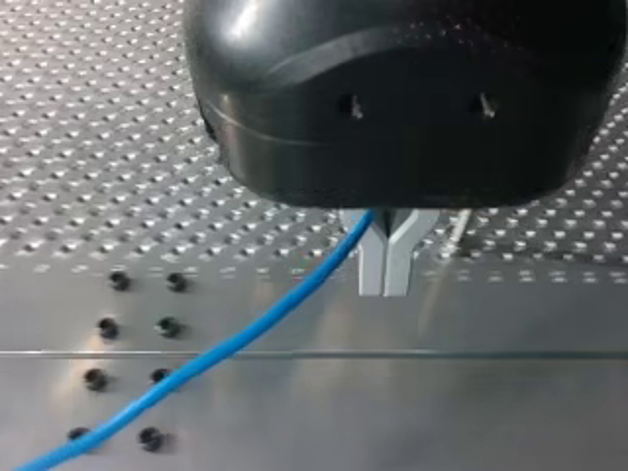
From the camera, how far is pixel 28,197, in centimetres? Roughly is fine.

Close to 37 centimetres.

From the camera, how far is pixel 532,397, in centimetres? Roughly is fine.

Close to 30 centimetres.

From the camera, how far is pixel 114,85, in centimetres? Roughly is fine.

Close to 45 centimetres.

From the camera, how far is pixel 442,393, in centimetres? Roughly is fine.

Close to 30 centimetres.

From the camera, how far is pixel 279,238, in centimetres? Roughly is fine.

Close to 36 centimetres.

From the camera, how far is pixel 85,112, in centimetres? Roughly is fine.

Close to 43 centimetres.

